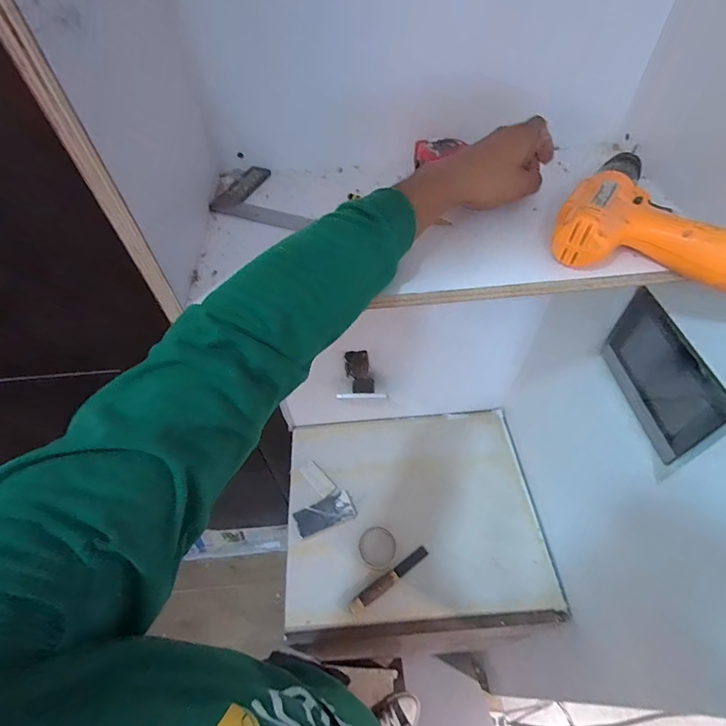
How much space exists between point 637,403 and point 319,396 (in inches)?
27.91

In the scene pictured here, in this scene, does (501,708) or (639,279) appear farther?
(501,708)

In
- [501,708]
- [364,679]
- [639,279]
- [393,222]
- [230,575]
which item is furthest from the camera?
[230,575]

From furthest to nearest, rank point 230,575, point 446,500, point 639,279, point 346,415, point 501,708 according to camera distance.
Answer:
1. point 230,575
2. point 501,708
3. point 346,415
4. point 446,500
5. point 639,279

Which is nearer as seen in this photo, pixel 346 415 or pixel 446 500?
pixel 446 500

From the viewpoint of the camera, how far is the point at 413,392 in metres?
1.08

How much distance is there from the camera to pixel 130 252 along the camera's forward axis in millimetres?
336

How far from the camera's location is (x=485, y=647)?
1.44m

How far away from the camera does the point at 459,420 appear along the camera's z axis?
44.23 inches

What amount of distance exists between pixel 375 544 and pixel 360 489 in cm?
13.5

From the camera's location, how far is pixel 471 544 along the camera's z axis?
92.1cm

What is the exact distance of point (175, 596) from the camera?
5.806 ft

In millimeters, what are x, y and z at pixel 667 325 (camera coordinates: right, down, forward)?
(401, -49, 532)

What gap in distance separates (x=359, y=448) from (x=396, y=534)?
24.4cm

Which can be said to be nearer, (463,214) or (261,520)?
(463,214)

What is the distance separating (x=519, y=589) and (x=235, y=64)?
3.449 feet

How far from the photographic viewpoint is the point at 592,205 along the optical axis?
378 mm

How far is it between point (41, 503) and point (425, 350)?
86.3cm

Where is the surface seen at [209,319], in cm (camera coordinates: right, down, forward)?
(-10.6, -3.0, 27.9)

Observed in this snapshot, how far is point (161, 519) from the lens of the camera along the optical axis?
0.761ft

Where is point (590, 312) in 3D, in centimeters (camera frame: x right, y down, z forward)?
(47.0, -10.4, 83.3)

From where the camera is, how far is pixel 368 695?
1.22m

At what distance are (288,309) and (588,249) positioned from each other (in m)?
0.28
